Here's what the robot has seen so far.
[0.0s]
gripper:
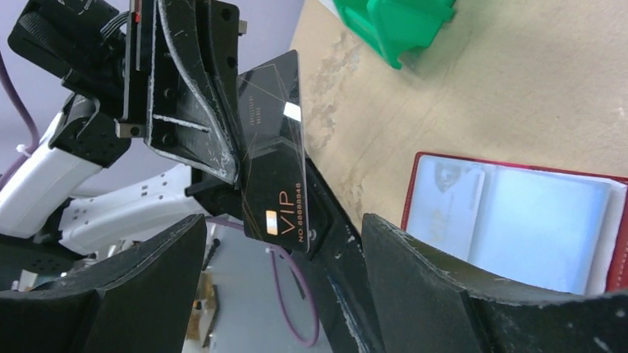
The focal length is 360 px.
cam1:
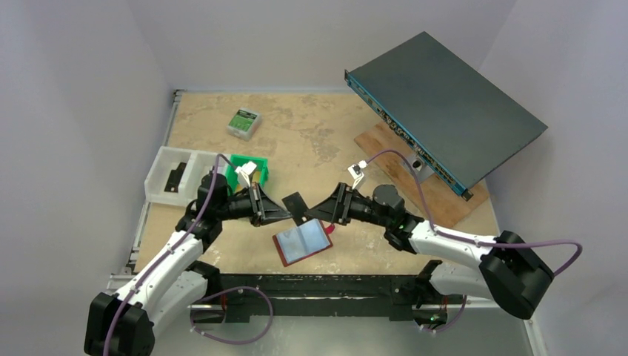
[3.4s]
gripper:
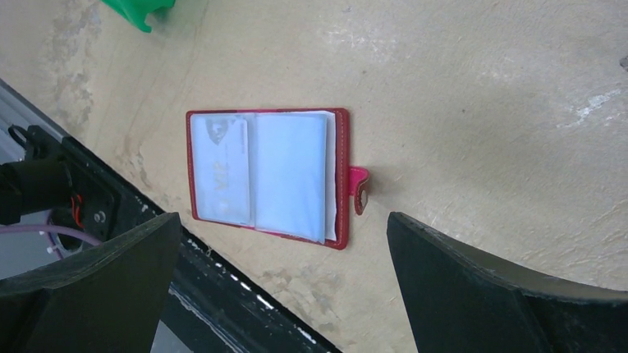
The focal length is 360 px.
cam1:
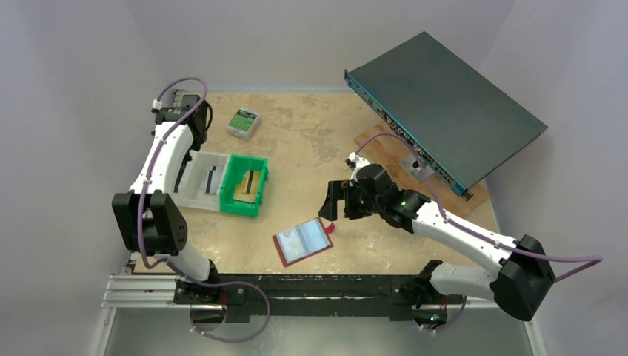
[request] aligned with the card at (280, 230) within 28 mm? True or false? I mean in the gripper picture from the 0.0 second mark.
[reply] true
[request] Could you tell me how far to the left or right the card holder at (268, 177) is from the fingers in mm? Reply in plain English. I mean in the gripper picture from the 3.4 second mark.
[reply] Roughly 12 mm to the left.
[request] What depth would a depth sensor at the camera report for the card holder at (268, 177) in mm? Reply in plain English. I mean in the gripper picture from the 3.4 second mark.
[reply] Maybe 282 mm.
